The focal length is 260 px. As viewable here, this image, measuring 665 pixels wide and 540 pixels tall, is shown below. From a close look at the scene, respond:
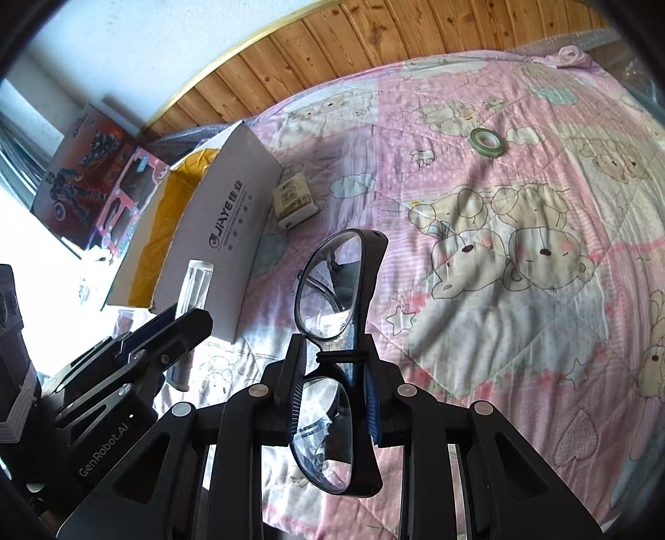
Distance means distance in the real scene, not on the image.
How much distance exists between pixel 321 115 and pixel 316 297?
47.7cm

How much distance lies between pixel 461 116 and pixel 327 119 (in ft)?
0.860

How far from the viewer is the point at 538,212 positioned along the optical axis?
0.192m

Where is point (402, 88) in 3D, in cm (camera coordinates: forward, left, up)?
(39.4, -14.6, 37.1)

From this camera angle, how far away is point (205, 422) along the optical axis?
0.066 m

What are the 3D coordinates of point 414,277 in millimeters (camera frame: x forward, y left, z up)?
(233, -81, -2)

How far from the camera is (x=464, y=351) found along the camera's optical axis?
18.3 centimetres

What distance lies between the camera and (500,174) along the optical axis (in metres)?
0.230

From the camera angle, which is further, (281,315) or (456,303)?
(281,315)

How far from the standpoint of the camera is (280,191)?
0.352 m

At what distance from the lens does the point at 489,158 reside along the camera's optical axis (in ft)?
0.801

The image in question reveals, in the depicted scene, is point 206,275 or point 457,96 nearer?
point 206,275

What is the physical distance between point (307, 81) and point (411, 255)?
557 mm

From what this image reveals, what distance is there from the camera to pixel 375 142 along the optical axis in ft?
1.134

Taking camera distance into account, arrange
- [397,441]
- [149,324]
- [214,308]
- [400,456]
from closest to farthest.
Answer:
[397,441]
[149,324]
[400,456]
[214,308]

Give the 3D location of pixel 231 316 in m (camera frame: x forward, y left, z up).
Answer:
(0.301, 0.122, -0.052)

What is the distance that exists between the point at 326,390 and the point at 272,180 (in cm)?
36.2

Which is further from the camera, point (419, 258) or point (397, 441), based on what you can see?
point (419, 258)

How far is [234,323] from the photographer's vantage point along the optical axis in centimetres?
30.6

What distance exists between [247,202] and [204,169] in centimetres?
19.0

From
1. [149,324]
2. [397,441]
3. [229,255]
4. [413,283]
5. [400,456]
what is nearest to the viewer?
[397,441]

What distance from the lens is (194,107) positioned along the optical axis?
0.579 meters

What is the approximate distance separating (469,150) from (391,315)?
0.235 m
